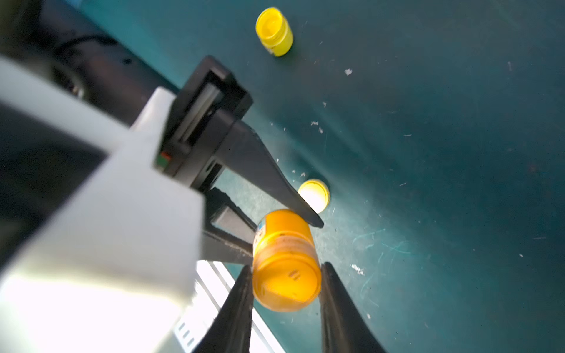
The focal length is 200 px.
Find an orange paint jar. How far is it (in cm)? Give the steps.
Location: (282, 235)
Endpoints: (253, 262), (318, 259)
Span in pixels = sqrt((318 - 253)**2 + (262 - 259)**2) = 65 px
True span ~ 2.9 cm
Depth = focal length * true span / span in pixels = 200 * 2.9 / 65 = 8.9 cm
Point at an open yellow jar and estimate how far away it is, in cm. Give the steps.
Location: (273, 31)
Endpoints: (260, 39), (289, 24)
Span in pixels = sqrt((289 - 260)**2 + (39 - 24)**2) = 33 px
True span ~ 3.4 cm
Depth = focal length * true span / span in pixels = 200 * 3.4 / 33 = 20.6 cm
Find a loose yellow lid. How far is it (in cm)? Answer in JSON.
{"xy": [315, 194], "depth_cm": 20.8}
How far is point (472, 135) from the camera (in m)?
0.17
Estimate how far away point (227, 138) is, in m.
0.09
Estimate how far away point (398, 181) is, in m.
0.19
